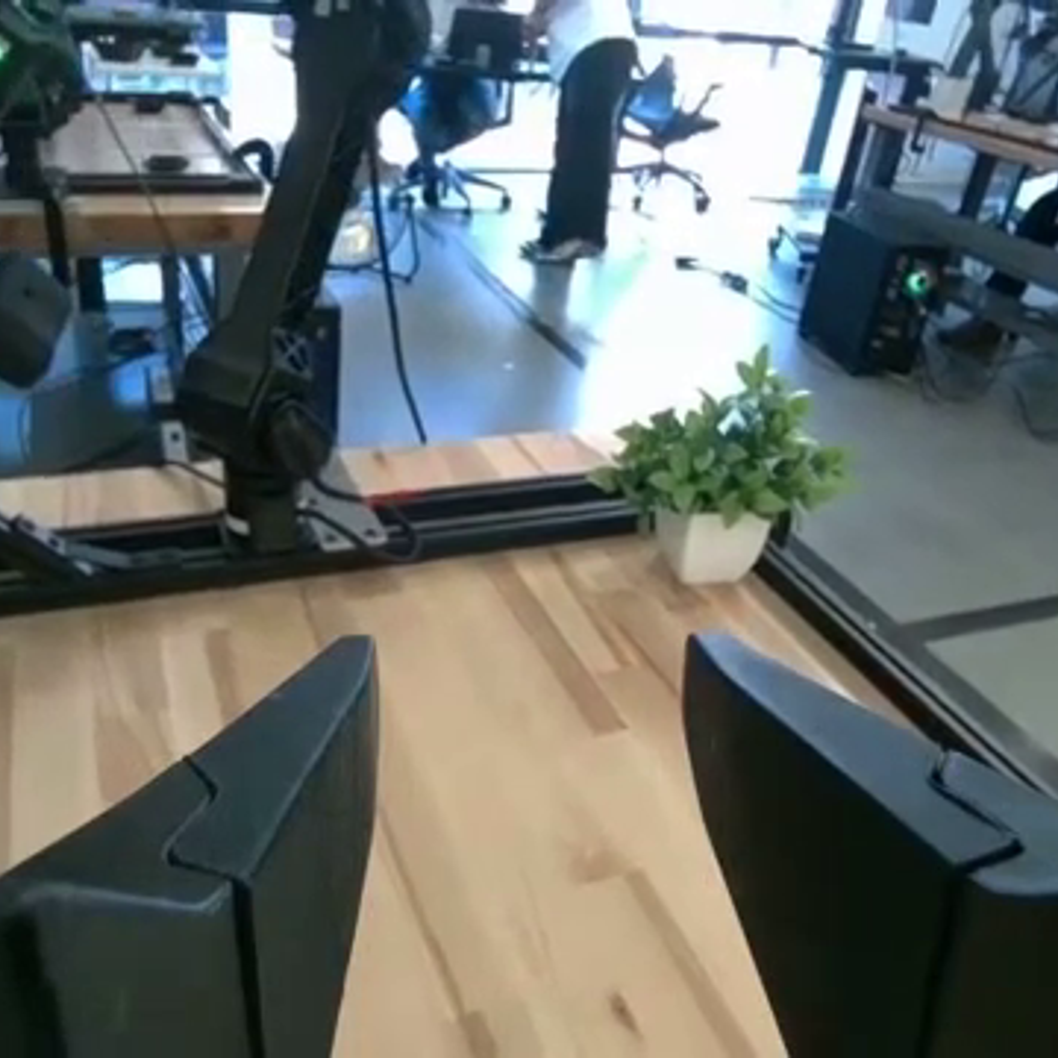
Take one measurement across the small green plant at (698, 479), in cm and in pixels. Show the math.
Real size ≈ 12.9 cm
Edge pixels: (642, 511), (803, 420)
Apparent size = √((803 − 642)² + (511 − 420)²) = 185 px
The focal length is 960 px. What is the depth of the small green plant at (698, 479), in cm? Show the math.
Depth = focal length × real size / apparent size = 960 × 12.9 / 185 = 66.9 cm
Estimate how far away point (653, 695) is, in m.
0.617
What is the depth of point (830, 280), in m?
3.577
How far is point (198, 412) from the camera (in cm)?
62.7
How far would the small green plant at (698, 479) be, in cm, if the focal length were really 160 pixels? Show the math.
Depth = focal length × real size / apparent size = 160 × 12.9 / 185 = 11.2 cm
